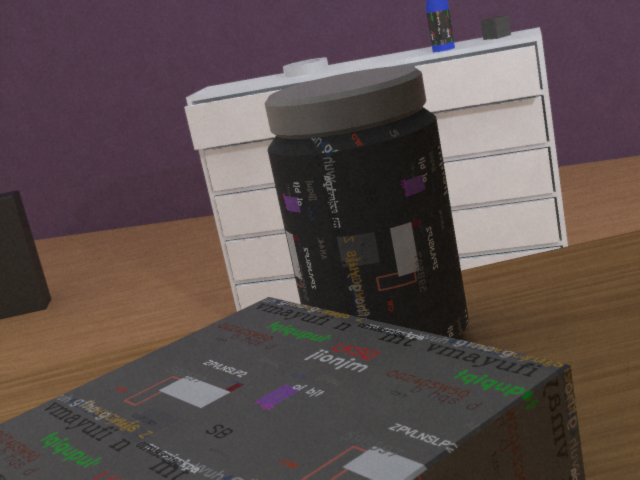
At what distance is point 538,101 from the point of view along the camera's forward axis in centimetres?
197.7

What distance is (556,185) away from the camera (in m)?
2.038

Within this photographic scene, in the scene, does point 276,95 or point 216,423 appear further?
point 276,95

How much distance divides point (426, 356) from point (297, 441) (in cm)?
5.1

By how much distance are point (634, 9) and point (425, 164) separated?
294.9 cm

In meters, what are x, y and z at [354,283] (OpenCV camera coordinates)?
(0.013, 0.016, 0.340)

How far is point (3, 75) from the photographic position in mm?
3548

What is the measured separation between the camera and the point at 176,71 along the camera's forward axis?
339.9cm

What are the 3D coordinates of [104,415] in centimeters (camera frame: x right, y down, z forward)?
(-6.2, 5.0, 25.8)

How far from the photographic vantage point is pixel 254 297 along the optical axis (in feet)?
7.444

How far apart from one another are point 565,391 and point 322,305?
135mm

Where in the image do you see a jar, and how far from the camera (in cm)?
(367,199), 33.0 cm

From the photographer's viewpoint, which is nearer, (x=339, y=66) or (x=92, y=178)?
(x=339, y=66)

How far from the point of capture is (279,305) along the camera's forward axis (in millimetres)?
317

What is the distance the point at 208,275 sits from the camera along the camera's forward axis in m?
2.801

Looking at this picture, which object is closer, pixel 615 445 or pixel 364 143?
pixel 615 445

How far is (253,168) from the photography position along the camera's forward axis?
2.161m

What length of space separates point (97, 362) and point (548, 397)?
25.8 cm
